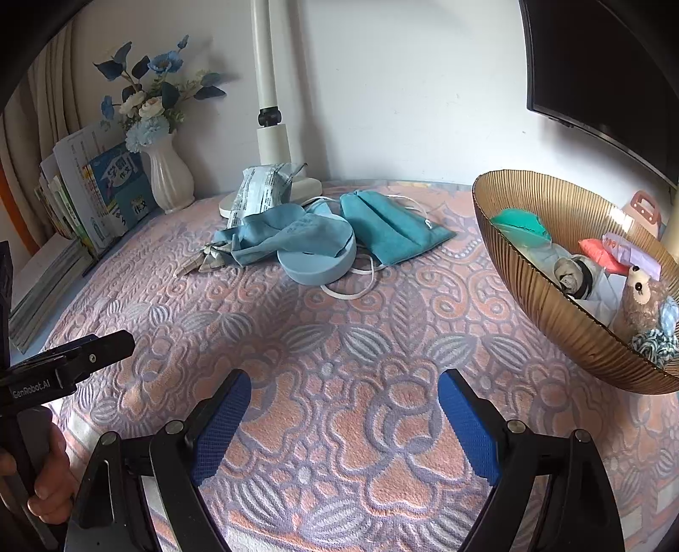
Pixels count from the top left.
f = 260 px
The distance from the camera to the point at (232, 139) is 39.2 centimeters.
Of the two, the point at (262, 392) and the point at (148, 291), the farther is the point at (148, 291).
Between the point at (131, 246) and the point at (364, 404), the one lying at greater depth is the point at (131, 246).
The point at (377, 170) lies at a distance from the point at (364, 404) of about 38.5 centimeters.
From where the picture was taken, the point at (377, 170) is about 40.0 centimeters away.
